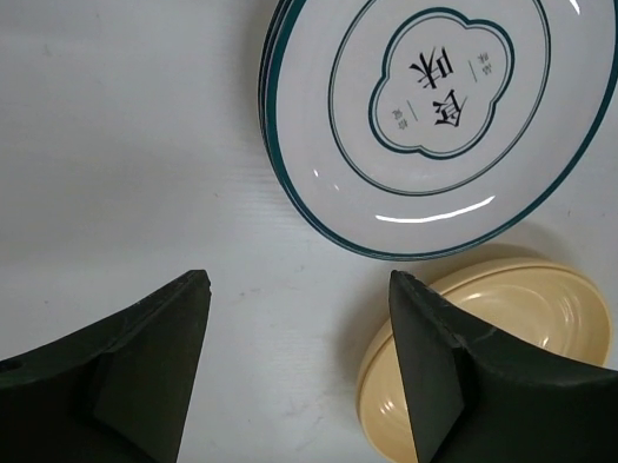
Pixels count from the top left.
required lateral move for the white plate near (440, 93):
right
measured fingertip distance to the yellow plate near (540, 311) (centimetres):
26.6
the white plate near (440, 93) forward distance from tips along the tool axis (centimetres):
11.5
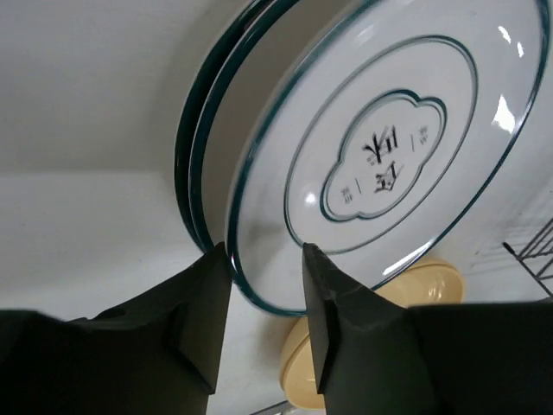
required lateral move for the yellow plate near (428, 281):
right
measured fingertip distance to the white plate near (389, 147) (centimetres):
8.4
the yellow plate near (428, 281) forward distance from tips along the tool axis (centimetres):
7.3
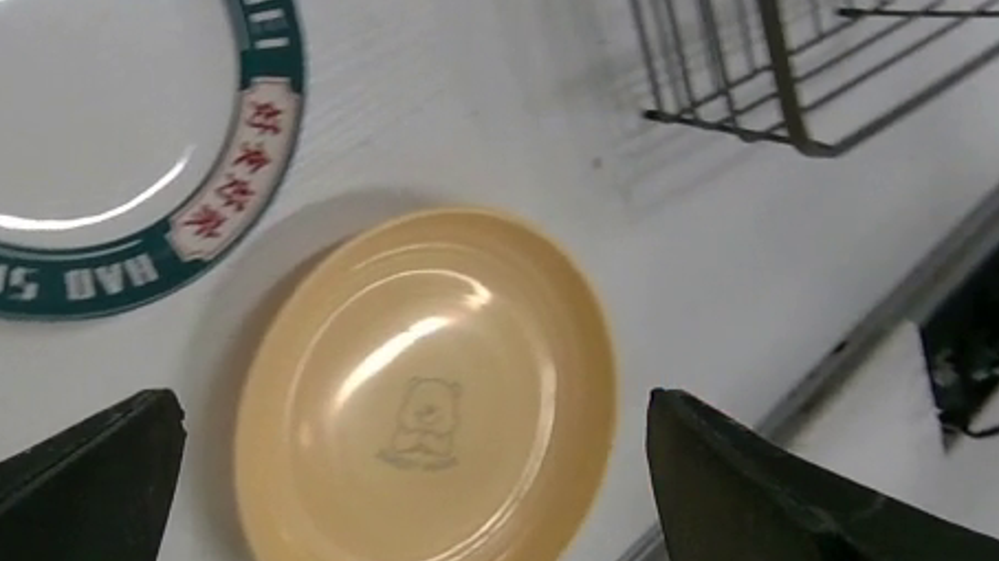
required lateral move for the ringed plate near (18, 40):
left
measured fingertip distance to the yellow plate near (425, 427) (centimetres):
25.4
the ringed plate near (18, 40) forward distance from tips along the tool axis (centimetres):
17.4
